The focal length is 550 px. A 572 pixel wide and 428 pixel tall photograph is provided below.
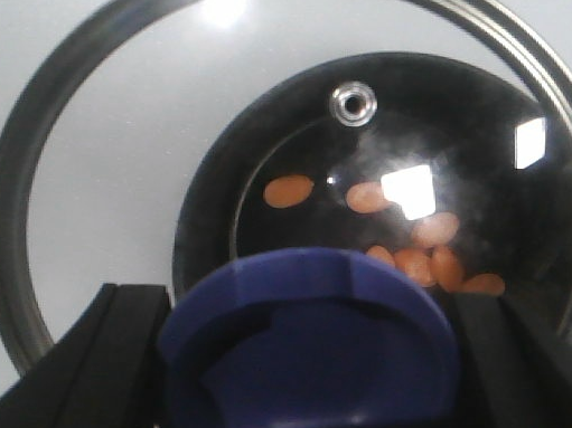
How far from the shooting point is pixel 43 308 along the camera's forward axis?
316mm

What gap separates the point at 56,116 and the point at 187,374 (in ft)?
0.302

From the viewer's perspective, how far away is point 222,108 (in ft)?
1.001

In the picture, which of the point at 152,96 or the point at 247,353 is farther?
the point at 152,96

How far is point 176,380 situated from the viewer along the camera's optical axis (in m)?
0.095

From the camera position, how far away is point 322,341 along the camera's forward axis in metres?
0.097

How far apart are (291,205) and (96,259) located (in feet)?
0.373

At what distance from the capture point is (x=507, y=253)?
0.279 metres

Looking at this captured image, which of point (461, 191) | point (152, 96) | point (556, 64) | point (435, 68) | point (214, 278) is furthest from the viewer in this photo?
point (152, 96)

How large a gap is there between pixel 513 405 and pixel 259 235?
22.4 centimetres

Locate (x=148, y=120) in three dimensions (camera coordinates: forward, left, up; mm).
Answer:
(308, 76, 52)

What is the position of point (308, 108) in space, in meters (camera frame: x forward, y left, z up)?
(0.266, -0.011, 0.051)

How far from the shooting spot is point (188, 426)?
0.318ft

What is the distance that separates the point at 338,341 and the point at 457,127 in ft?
0.644

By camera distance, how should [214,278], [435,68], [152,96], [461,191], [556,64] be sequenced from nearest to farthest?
[214,278]
[556,64]
[435,68]
[461,191]
[152,96]

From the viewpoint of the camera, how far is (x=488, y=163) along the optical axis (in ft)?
0.876

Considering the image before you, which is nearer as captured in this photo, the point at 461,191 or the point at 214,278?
the point at 214,278

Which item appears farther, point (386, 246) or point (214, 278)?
point (386, 246)

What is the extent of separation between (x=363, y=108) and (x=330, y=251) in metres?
0.193

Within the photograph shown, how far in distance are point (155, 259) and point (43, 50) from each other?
0.428 ft

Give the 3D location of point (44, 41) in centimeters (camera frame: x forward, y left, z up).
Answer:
(30.8, 13.3, 9.5)

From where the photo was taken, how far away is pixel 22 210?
15.8cm

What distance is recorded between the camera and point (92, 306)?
100mm
